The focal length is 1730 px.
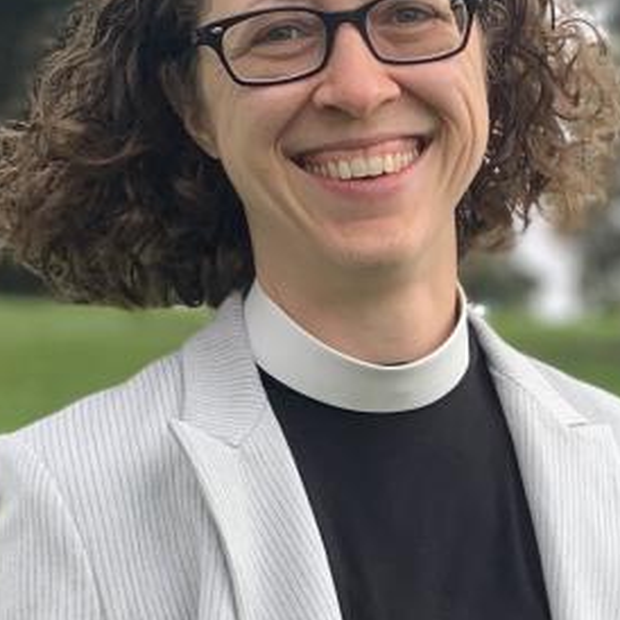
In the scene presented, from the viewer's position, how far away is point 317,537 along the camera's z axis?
1.47 metres

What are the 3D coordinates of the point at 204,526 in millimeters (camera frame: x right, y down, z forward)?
(-88, 181, 1446)

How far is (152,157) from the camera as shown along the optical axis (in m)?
1.78

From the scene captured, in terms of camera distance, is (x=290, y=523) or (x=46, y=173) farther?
(x=46, y=173)

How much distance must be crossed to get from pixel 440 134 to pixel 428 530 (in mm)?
360

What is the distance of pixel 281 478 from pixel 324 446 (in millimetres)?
97

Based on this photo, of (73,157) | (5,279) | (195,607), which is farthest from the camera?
(5,279)

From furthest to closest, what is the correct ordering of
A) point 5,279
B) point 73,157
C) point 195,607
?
point 5,279
point 73,157
point 195,607

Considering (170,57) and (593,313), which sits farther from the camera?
(593,313)

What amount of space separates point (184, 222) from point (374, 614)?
510mm

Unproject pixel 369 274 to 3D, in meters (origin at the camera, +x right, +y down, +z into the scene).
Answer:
(0.05, -0.03, 1.55)

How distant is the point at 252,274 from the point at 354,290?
284 mm

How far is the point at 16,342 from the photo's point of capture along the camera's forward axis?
65.6 ft

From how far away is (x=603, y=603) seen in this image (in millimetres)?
1563

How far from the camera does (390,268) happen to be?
5.07 ft

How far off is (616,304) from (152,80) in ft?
137

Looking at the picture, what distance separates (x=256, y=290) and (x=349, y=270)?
0.42 feet

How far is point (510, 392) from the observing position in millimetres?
1670

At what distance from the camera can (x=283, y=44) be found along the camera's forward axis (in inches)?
59.5

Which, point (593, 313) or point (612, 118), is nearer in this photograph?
point (612, 118)

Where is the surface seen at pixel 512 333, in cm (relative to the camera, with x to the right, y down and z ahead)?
(297, 35, 2532)

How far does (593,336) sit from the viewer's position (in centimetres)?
2567

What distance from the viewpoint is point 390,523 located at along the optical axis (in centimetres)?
156
